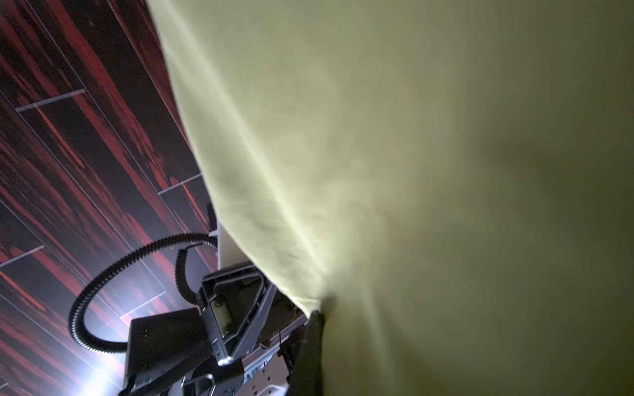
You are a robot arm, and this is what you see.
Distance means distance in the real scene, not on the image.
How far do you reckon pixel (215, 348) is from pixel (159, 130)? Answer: 51.5 centimeters
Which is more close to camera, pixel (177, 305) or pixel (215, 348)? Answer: pixel (215, 348)
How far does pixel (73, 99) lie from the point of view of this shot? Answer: 43.9 centimeters
